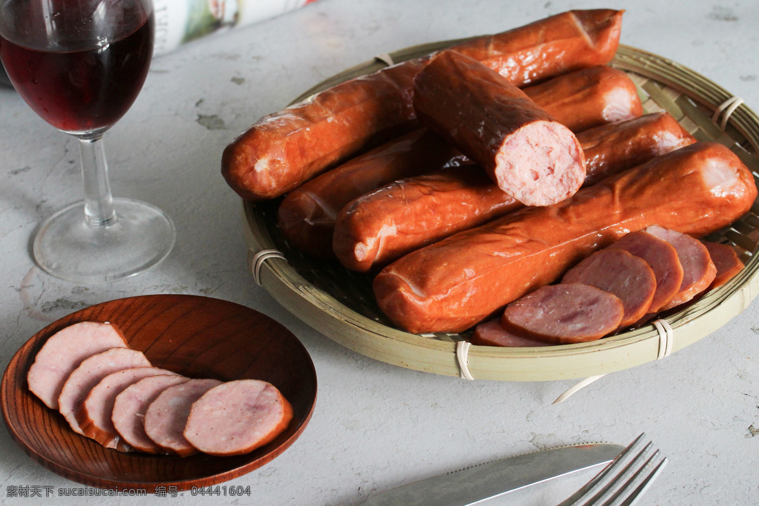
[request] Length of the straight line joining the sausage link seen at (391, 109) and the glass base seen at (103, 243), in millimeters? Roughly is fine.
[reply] 146 mm.
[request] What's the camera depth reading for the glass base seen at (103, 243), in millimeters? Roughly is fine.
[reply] 529 mm.
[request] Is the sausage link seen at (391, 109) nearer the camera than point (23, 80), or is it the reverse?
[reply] Point (23, 80).
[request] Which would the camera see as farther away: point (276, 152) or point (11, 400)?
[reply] Point (276, 152).
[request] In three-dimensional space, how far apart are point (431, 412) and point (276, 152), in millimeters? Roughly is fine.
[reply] 129 mm.
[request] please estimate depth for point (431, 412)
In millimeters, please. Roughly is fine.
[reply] 463 mm.
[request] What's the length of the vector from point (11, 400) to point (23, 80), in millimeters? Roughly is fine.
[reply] 127 mm.
